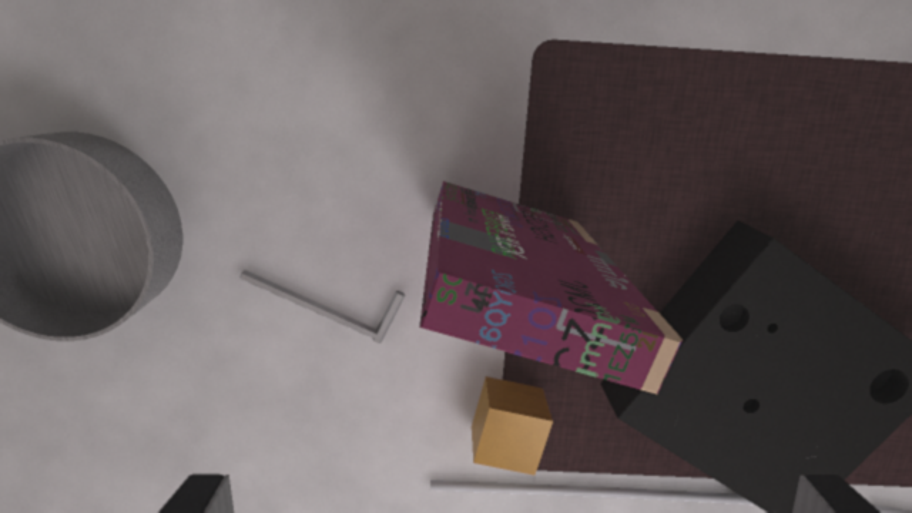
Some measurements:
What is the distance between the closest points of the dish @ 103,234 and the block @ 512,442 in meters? 0.184 meters.
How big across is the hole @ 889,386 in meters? 0.020 meters.
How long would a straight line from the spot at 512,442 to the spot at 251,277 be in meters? 0.168 meters.
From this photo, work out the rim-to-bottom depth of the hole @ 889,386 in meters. 0.013 meters.
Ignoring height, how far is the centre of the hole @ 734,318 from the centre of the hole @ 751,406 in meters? 0.053 meters.
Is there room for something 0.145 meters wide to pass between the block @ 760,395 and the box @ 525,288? No.
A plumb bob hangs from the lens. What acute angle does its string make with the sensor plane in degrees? 73°.
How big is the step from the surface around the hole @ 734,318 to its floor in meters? 0.008 meters.
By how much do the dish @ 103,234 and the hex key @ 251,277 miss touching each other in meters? 0.034 meters.
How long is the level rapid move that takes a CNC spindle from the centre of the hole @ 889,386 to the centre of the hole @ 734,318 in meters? 0.096 meters.
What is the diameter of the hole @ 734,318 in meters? 0.015 meters.
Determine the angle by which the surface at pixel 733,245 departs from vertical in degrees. 0°.
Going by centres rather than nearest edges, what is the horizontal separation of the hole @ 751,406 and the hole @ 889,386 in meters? 0.072 meters.
